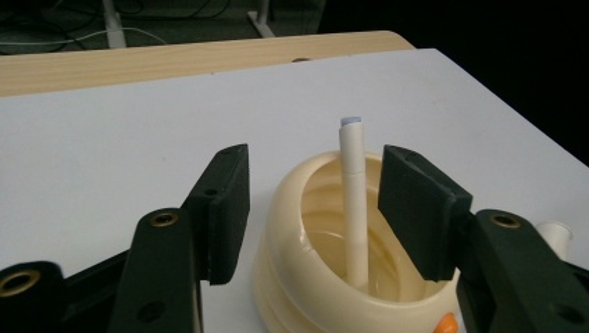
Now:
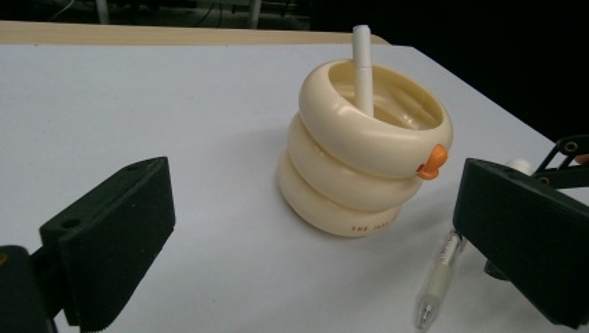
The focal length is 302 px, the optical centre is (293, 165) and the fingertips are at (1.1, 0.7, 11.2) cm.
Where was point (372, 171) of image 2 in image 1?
out of view
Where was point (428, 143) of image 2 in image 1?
[426, 320]
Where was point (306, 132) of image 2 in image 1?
[272, 274]
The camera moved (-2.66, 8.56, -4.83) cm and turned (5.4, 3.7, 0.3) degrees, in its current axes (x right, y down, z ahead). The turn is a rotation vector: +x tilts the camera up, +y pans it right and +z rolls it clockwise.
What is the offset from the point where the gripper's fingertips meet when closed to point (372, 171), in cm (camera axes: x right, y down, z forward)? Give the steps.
In image 1: out of view, so can't triangulate
Depth ≈ 17.3 cm
Right of the camera = (x - centre x) * depth / focal length = (372 - 293) * 17.3 / 302 = 4.5 cm
Down from the camera = (y - centre y) * depth / focal length = (171 - 165) * 17.3 / 302 = 0.3 cm
From the fingertips = (right, down, depth) - fingertips = (4.5, 0.3, 17.3) - (1.1, 0.7, 11.2) = (3.4, -0.4, 6.1) cm
Between the fingers? no
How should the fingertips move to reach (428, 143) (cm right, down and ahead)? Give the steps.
In image 1: (426, 320)
Lens distortion: small
Without the rotation = (426, 320) rotated by (-5.4, -3.7, -0.3) degrees = (411, 352)
Disparity in y = 352 - 143 = 209 px
Pixels from centre = 352 - 165 = 187 px
Depth = (focal length * move down - pixels from centre * move ahead) / disparity = (302 * 8.56 - 187 * (-4.83)) / 209 = (2585.12 - (-903.21)) / 209 = 3488.33 / 209 = 16.7 cm
Right of the camera = (x - centre x) * depth / focal length = (428 - 293) * 16.7 / 302 = 7.5 cm
Down from the camera = (y - centre y) * depth / focal length = (143 - 165) * 16.7 / 302 = -1.2 cm
From the fingertips = (right, down, depth) - fingertips = (7.5, -1.2, 16.7) - (1.1, 0.7, 11.2) = (6.4, -1.9, 5.5) cm
Between the fingers? no
